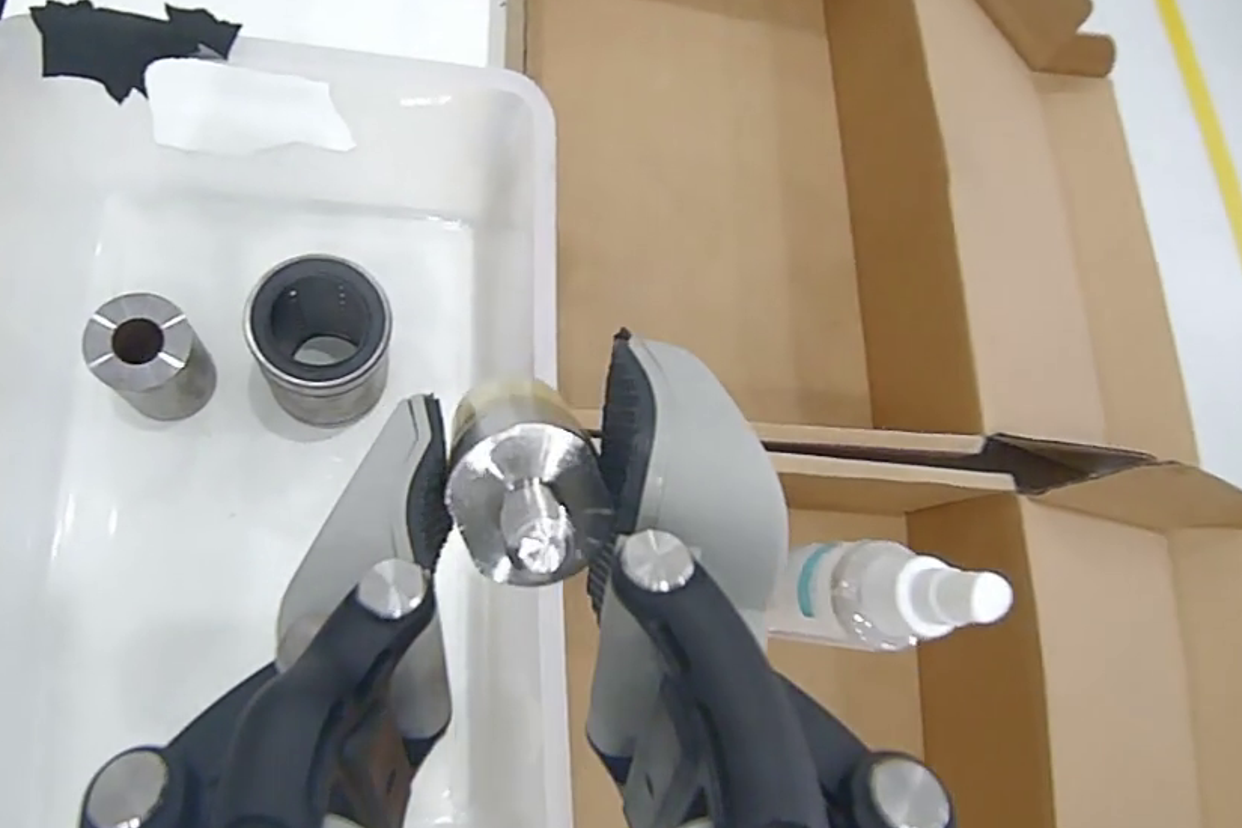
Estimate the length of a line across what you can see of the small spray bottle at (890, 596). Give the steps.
Physical size ~ 4.0 cm
Edge pixels: (883, 653), (897, 544)
Size in pixels = sqrt((897 - 883)**2 + (653 - 544)**2) = 110 px
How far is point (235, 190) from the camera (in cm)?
33.0
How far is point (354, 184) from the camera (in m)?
0.330
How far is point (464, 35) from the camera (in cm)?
38.7
